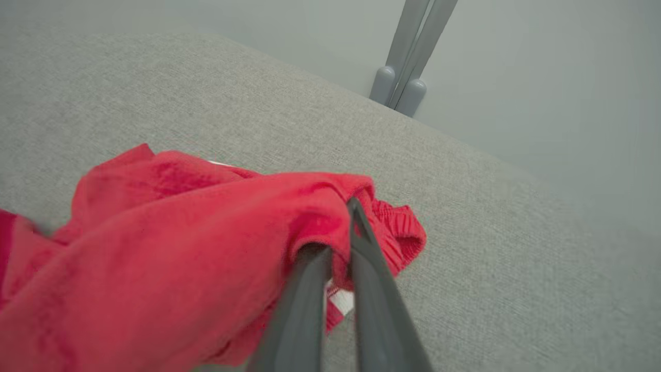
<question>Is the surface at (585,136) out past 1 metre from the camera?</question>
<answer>No</answer>
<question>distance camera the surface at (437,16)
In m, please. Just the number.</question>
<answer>0.409</answer>
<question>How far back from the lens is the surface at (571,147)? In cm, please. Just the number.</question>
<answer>45.9</answer>
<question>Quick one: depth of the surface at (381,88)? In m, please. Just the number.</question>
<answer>0.550</answer>
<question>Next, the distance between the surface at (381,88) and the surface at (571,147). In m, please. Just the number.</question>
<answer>0.377</answer>
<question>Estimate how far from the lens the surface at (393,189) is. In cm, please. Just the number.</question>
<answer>20.9</answer>
